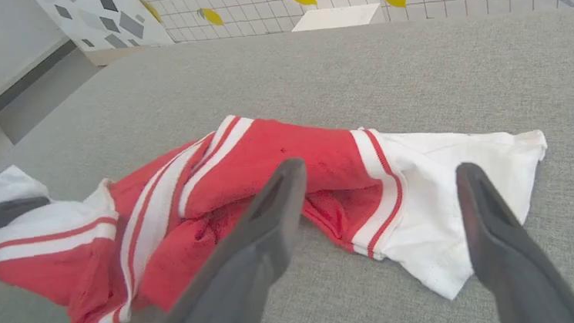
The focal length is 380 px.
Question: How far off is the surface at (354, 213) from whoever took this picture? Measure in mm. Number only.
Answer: 236

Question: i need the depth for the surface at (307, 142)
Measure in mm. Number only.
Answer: 230

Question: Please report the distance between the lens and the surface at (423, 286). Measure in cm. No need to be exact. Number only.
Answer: 20

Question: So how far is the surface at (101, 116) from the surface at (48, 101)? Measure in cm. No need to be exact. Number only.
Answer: 149

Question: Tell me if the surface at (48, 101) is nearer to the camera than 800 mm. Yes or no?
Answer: no

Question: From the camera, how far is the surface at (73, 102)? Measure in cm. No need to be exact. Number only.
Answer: 59

